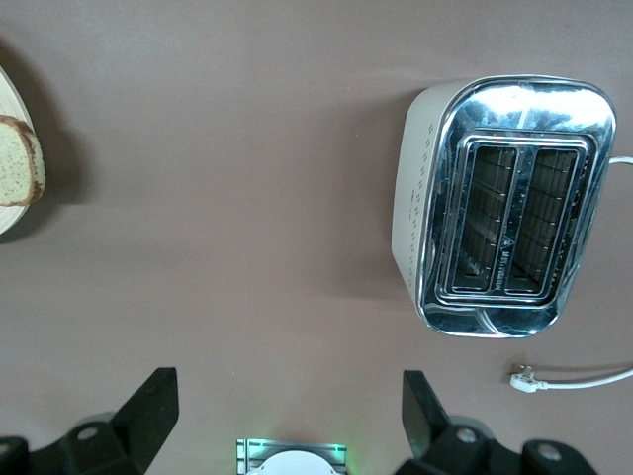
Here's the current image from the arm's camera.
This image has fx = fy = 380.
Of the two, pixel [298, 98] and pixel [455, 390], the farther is pixel [455, 390].
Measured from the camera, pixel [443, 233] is 35.0 centimeters away.
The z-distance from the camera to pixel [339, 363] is 61.4 centimeters.
